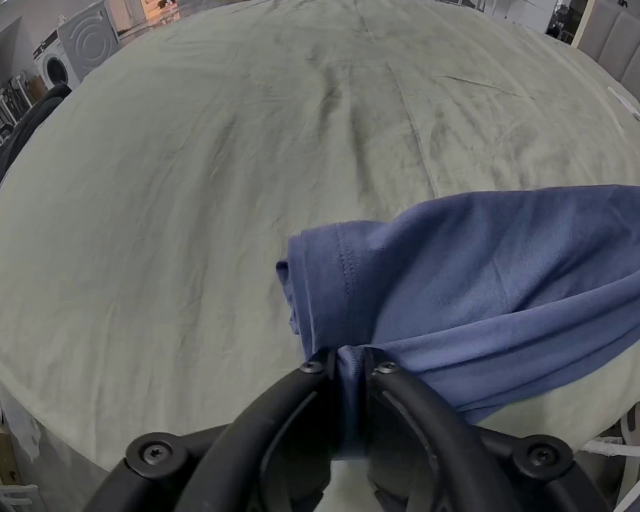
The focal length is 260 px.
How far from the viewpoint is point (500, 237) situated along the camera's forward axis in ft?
0.40

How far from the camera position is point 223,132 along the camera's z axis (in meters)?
0.20

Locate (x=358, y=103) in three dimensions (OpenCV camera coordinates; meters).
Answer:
(0.032, -0.140, 0.207)

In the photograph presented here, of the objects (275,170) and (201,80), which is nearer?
(275,170)

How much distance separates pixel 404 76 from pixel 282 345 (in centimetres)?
28.7

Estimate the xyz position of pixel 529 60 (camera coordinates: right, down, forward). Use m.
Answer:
(0.420, -0.399, 0.298)

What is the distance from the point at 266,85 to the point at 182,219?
0.18 m

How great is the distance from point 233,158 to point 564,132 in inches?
14.66

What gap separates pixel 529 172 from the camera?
0.538 feet

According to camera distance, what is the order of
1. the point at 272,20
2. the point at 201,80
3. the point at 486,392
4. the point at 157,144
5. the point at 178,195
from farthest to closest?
1. the point at 272,20
2. the point at 201,80
3. the point at 157,144
4. the point at 178,195
5. the point at 486,392

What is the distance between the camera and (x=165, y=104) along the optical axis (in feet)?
0.80

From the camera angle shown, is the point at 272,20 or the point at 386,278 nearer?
the point at 386,278

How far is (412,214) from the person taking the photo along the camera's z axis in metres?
0.12

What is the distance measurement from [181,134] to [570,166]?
39.4 cm

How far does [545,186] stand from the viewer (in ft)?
0.51

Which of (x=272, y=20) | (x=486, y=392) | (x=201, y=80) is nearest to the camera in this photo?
(x=486, y=392)

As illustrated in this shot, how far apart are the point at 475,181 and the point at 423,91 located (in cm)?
12.6

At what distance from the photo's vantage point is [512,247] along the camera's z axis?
0.12m

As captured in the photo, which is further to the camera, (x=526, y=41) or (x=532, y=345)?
(x=526, y=41)

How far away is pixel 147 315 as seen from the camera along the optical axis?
0.14m

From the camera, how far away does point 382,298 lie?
0.402ft

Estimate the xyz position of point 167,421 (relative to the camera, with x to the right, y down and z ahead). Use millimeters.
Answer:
(-87, 92, 110)

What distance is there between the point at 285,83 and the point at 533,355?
31.3cm
